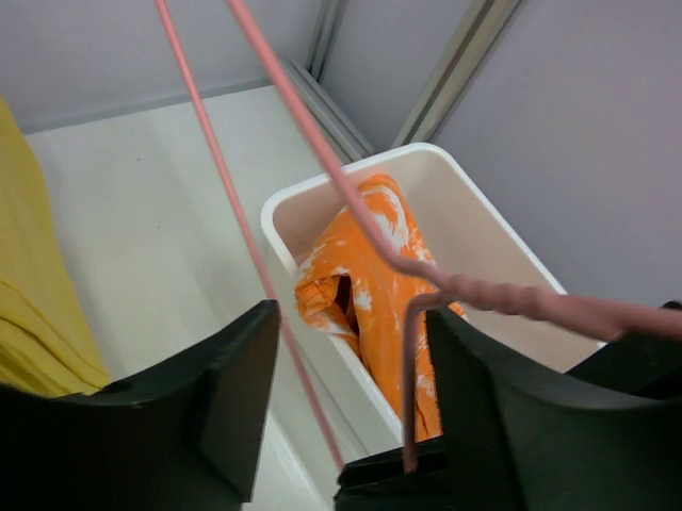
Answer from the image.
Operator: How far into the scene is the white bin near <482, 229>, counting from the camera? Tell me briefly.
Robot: 52.8 centimeters, roughly.
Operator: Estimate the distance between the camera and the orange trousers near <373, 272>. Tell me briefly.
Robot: Roughly 34.3 centimeters from the viewpoint.
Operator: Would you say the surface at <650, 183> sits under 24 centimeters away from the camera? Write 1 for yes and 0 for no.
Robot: 0
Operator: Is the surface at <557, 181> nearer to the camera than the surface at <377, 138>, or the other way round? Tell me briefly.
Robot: The surface at <557, 181> is closer.
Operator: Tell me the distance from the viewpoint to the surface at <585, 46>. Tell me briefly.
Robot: Depth: 43.0 centimeters.
